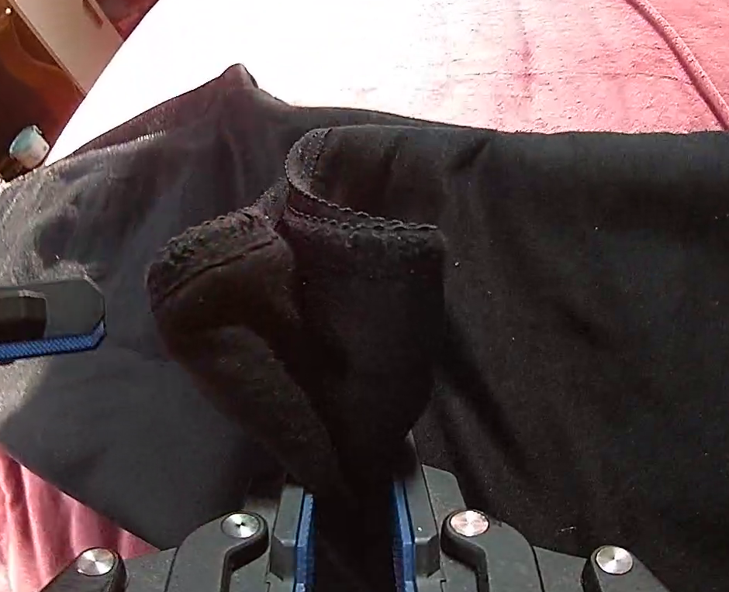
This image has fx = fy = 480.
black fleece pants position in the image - (623, 308)
